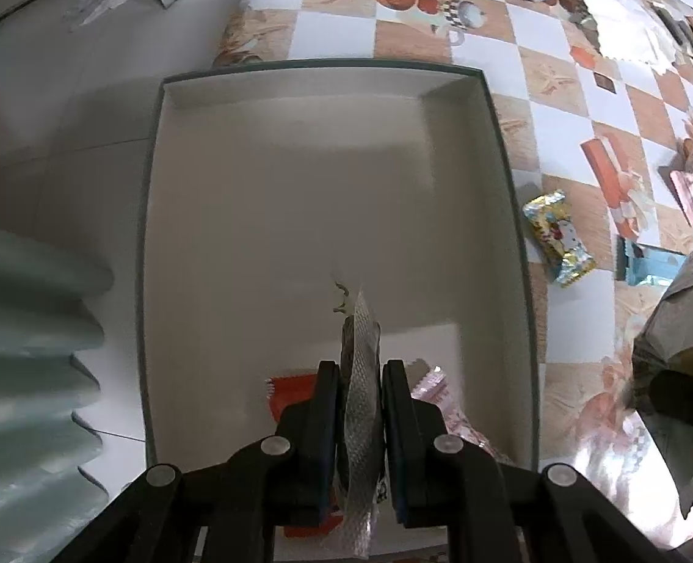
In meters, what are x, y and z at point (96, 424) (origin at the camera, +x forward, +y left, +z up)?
(0.697, 0.592, -0.335)

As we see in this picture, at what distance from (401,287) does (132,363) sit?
74.3cm

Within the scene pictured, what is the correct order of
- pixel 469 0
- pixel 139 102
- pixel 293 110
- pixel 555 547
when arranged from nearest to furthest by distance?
pixel 555 547 → pixel 293 110 → pixel 469 0 → pixel 139 102

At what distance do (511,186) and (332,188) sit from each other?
10.3 cm

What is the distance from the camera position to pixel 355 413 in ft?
0.338

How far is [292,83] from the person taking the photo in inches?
8.21

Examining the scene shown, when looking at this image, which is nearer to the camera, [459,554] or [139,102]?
[459,554]

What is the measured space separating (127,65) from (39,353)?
835 mm

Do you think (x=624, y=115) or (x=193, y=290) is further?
(x=624, y=115)

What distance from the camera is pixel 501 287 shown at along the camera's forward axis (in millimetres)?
206

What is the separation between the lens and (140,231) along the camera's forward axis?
0.579ft

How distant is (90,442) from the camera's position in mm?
660

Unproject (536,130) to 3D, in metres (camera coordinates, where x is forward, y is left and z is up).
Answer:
(0.235, -0.138, 0.111)

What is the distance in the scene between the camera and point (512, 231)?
19.2 cm

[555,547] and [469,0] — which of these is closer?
[555,547]

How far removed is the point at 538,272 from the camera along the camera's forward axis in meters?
0.218

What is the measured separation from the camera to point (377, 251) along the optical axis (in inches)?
8.29

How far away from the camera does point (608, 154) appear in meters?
0.235

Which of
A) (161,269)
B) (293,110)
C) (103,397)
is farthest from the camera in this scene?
(103,397)

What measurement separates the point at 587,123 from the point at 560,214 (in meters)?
0.102

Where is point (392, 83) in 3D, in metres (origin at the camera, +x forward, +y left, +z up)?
(0.215, -0.028, 0.125)

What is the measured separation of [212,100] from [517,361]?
0.796ft

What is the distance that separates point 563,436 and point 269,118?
0.918 feet
